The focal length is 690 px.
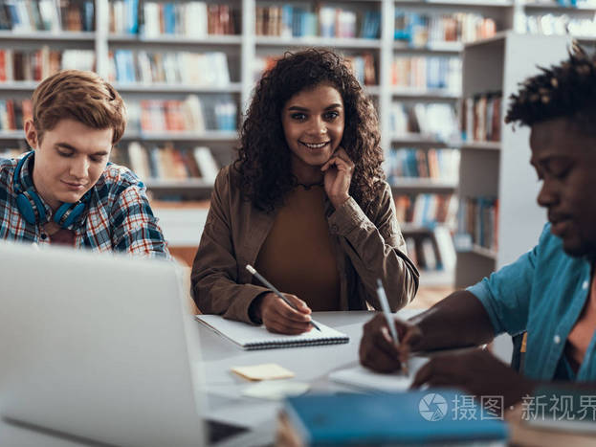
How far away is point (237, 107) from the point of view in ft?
16.7

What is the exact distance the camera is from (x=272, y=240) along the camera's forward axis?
6.02 ft

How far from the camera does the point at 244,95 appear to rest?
197 inches

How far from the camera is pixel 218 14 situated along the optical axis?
194 inches

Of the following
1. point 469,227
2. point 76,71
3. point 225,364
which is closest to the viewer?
point 225,364

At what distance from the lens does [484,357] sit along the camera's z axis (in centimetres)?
95

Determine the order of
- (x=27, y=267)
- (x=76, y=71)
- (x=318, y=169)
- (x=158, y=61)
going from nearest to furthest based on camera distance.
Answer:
(x=27, y=267) < (x=76, y=71) < (x=318, y=169) < (x=158, y=61)

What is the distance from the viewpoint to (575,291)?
1.22 metres

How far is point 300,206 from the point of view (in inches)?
74.0

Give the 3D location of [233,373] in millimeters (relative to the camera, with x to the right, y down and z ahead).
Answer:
(-107, 250, 1149)

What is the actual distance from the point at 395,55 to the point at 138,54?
6.45 ft

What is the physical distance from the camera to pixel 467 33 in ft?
17.4

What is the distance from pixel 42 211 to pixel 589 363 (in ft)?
3.93

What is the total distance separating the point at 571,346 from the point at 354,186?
2.72 ft

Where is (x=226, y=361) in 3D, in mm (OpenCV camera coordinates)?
(-127, 244, 1223)

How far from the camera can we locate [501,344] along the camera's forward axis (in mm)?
2581

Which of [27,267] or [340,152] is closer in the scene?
[27,267]

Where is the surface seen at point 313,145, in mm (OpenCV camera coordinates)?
(41, -210, 1846)

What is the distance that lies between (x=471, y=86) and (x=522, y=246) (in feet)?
3.87

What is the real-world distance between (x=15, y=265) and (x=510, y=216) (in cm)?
298

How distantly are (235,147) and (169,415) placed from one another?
1.33 metres

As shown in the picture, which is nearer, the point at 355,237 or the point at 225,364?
the point at 225,364

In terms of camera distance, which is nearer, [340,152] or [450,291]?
[340,152]
